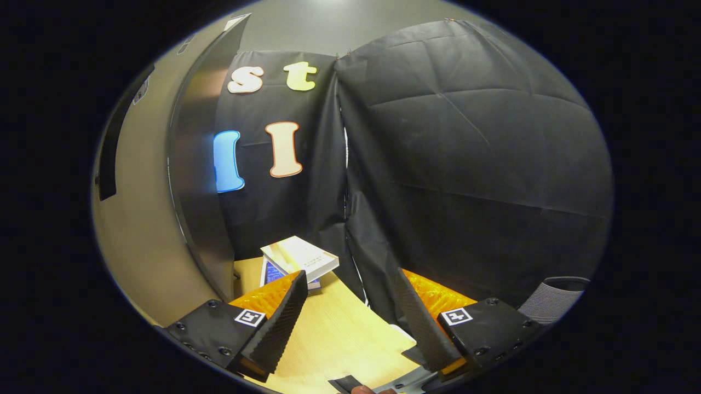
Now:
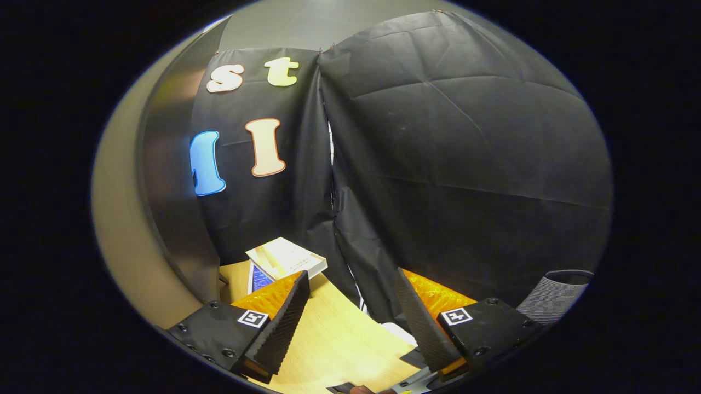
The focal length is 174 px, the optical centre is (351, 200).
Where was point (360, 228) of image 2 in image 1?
[370, 231]
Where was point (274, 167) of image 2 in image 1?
[291, 169]
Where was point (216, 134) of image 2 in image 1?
[236, 135]
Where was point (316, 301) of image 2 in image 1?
[326, 297]
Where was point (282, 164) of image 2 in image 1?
[299, 166]
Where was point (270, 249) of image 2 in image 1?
[285, 246]
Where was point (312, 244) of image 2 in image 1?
[323, 244]
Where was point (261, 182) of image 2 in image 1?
[278, 183]
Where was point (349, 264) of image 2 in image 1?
[357, 265]
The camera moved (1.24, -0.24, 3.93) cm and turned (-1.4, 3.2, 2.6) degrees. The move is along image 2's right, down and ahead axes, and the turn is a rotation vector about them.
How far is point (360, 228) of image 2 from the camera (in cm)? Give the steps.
Same point in image 1: (370, 231)
Lens distortion: small
With the camera's turn undone = (370, 231) rotated by (1.4, -3.2, -2.6) degrees = (361, 226)
Shift in y = 226 − 228 = -2 px, too small to triangulate
Depth by eye ≈ 81.1 cm
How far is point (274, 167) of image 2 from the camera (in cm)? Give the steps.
Same point in image 1: (291, 169)
Lens distortion: too large to triangulate
Depth by eye ≈ 71.9 cm
